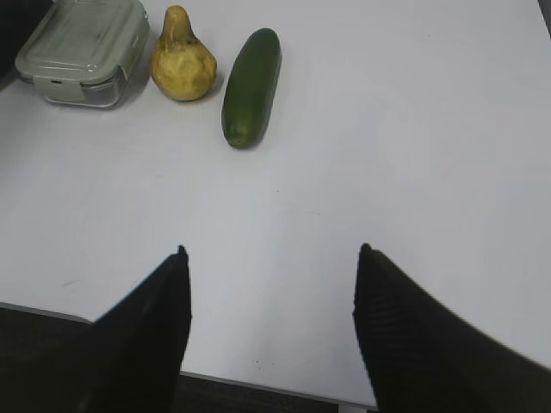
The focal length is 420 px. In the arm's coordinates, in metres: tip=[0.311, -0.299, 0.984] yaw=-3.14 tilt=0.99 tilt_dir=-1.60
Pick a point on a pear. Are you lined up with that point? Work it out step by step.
Pear: at (182, 60)
Spot straight below the gripper: (254, 387)
Offset right in the picture ≈ -0.074 m
Offset up in the picture ≈ 0.288 m
Picture right, in the arm's axes = (cos(yaw), sin(yaw)) = (cos(-3.14), sin(-3.14)) = (-1.000, -0.002)
Picture up, in the arm's axes = (-sin(yaw), cos(yaw)) = (0.002, -1.000)
Move = offset right × picture right + offset up × picture up = -0.074 × (-1.000, -0.002) + 0.288 × (0.002, -1.000) = (0.075, -0.288) m
New position = tip + move = (0.311, -0.299) + (0.075, -0.288) = (0.386, -0.587) m
Distance to move = √(0.075² + (-0.288)²) = 0.298 m
Lined up (within 0.02 m)? 0.298 ≥ 0.02, so no
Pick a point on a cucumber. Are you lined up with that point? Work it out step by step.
Cucumber: at (251, 84)
Spot straight below the gripper: (254, 387)
Offset right in the picture ≈ -0.006 m
Offset up in the picture ≈ 0.275 m
Picture right, in the arm's axes = (cos(yaw), sin(yaw)) = (cos(-3.14), sin(-3.14)) = (-1.000, -0.002)
Picture up, in the arm's axes = (-sin(yaw), cos(yaw)) = (0.002, -1.000)
Move = offset right × picture right + offset up × picture up = -0.006 × (-1.000, -0.002) + 0.275 × (0.002, -1.000) = (0.007, -0.275) m
New position = tip + move = (0.311, -0.299) + (0.007, -0.275) = (0.318, -0.574) m
Distance to move = √(0.007² + (-0.275)²) = 0.275 m
Lined up (within 0.02 m)? 0.275 ≥ 0.02, so no
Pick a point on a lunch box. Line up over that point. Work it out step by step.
Lunch box: at (84, 50)
Spot straight below the gripper: (254, 387)
Offset right in the picture ≈ -0.168 m
Offset up in the picture ≈ 0.294 m
Picture right, in the arm's axes = (cos(yaw), sin(yaw)) = (cos(-3.14), sin(-3.14)) = (-1.000, -0.002)
Picture up, in the arm's axes = (-sin(yaw), cos(yaw)) = (0.002, -1.000)
Move = offset right × picture right + offset up × picture up = -0.168 × (-1.000, -0.002) + 0.294 × (0.002, -1.000) = (0.169, -0.294) m
New position = tip + move = (0.311, -0.299) + (0.169, -0.294) = (0.480, -0.593) m
Distance to move = √(0.169² + (-0.294)²) = 0.339 m
Lined up before moving (within 0.02 m)? 0.339 ≥ 0.02, so no
